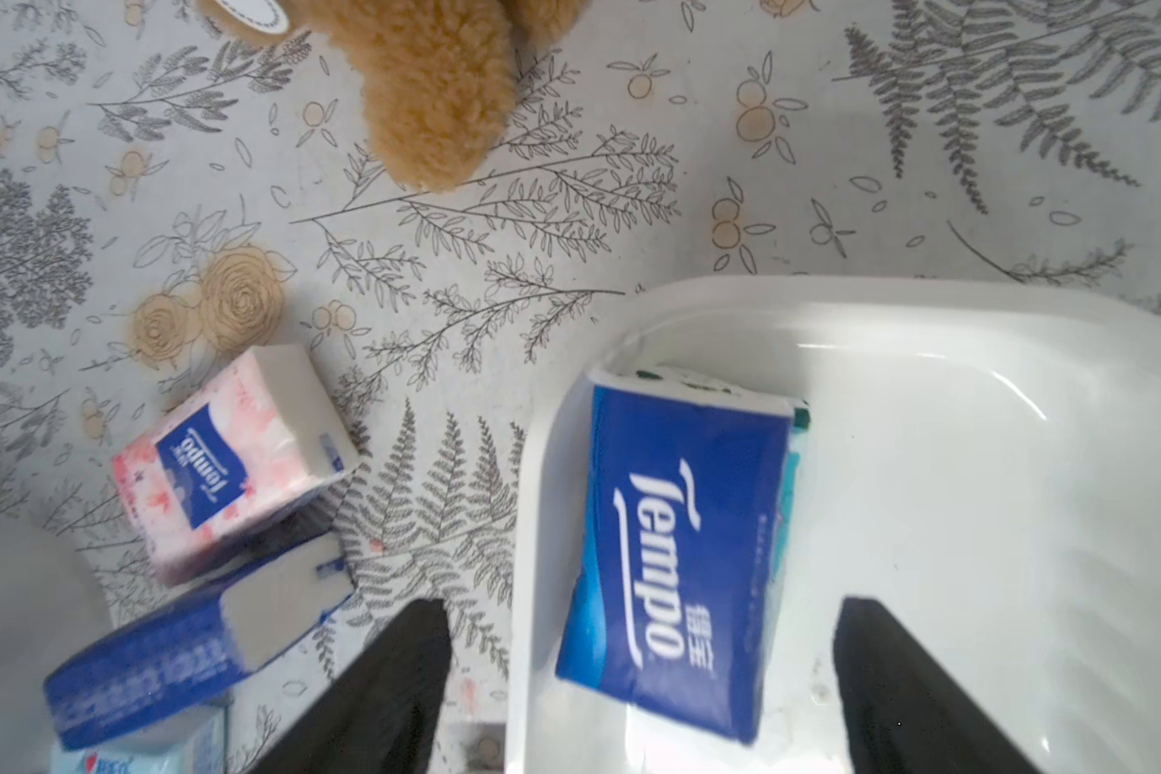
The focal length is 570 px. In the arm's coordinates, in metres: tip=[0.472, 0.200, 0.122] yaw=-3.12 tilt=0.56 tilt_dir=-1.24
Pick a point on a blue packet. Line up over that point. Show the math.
Blue packet: pixel (696, 445)
Where the gripper would land: (675, 550)
Error right in the image ~ 0.005 m
Error up in the image ~ 0.023 m
Image right, in the arm's axes = (cos(yaw), sin(yaw)) = (cos(-3.12), sin(-3.12)) = (-1.000, -0.022)
Image up, in the arm's axes = (-sin(yaw), cos(yaw)) = (0.022, -1.000)
Move = error right * image right + error up * image up = 0.005 * (-1.000, -0.022) + 0.023 * (0.022, -1.000) = (-0.004, -0.023) m
Target = tip + move = (0.472, 0.200) + (-0.004, -0.023) = (0.468, 0.177) m
Length of the move = sqrt((-0.004)**2 + (-0.023)**2) = 0.023 m
Lined up before the move (within 0.02 m)? 0.023 >= 0.02, so no
